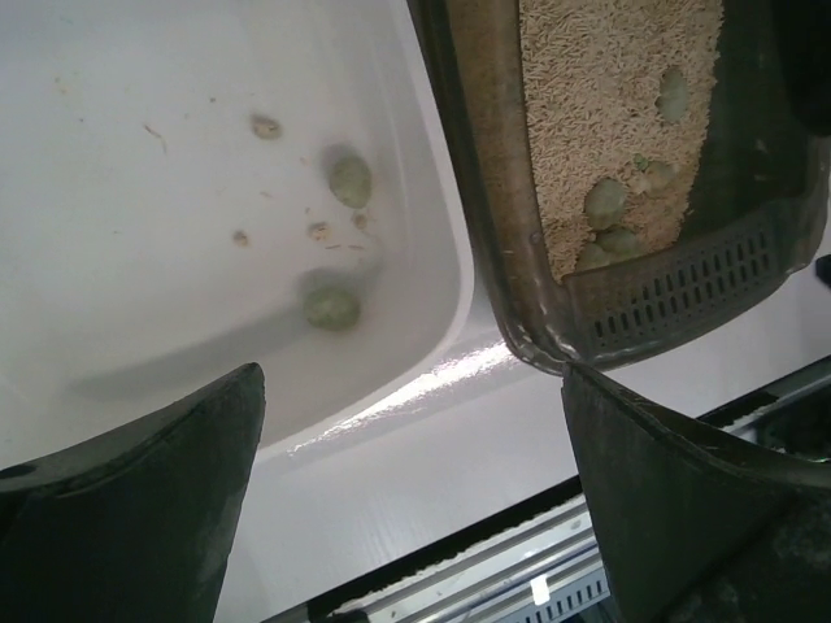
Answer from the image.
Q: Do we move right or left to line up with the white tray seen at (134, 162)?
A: left
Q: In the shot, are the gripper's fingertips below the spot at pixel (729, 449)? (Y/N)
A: N.
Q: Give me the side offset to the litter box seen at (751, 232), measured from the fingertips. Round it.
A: Roughly 0.23 meters to the right.
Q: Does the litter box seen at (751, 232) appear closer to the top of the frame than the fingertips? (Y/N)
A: Y.
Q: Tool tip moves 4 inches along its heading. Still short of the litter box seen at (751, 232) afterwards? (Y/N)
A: Y.
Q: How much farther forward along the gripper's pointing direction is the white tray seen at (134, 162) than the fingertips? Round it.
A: Estimated 0.17 meters.
